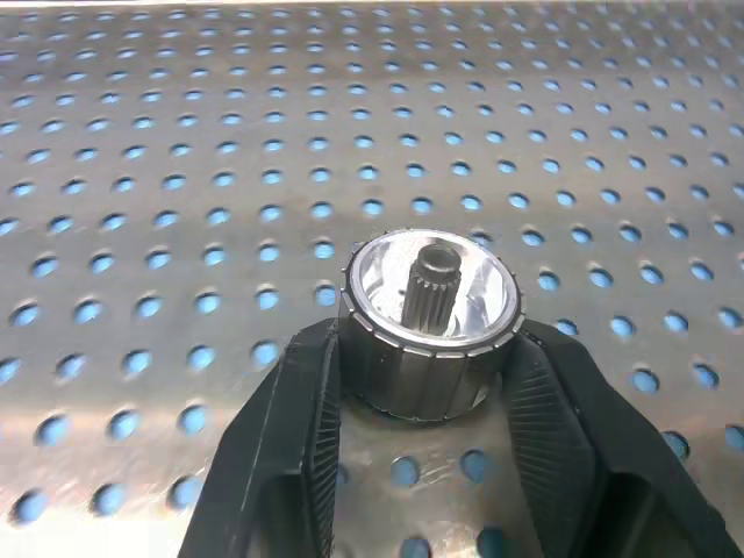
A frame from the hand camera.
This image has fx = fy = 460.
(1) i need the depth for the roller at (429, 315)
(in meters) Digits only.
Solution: 0.085
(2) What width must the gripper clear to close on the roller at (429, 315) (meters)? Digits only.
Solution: 0.034
